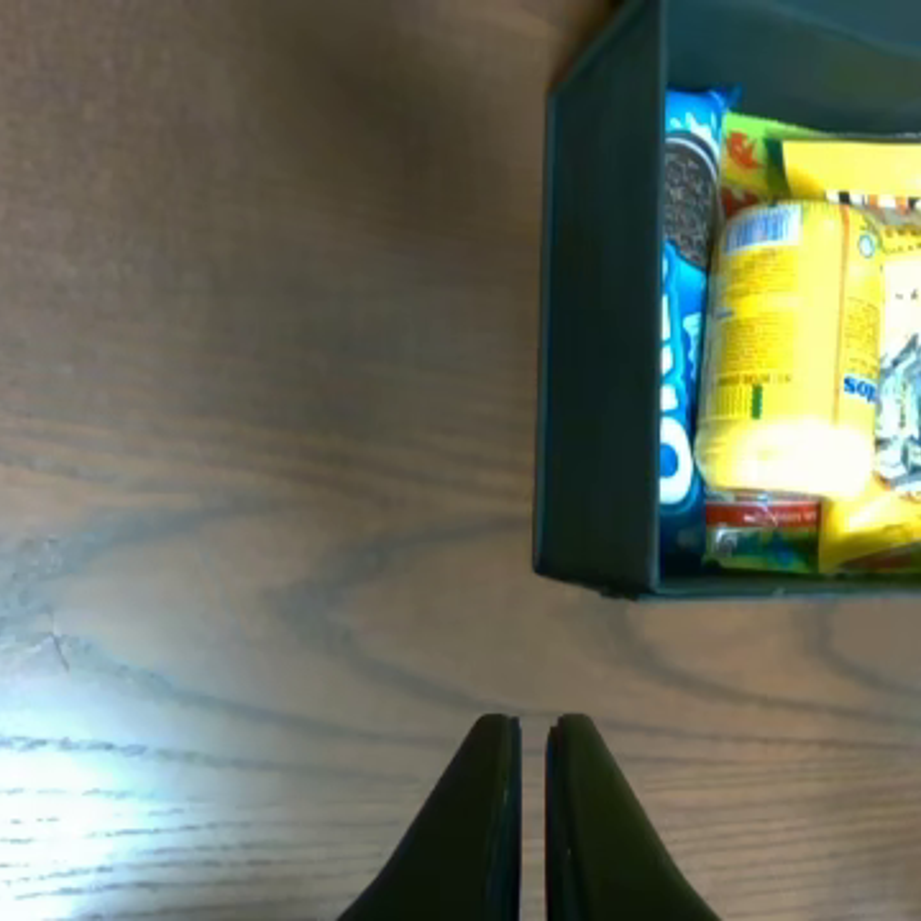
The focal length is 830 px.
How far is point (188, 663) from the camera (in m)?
0.262
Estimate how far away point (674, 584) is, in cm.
24.6
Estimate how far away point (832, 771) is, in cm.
35.0
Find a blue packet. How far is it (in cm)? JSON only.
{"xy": [694, 111], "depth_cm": 28.2}
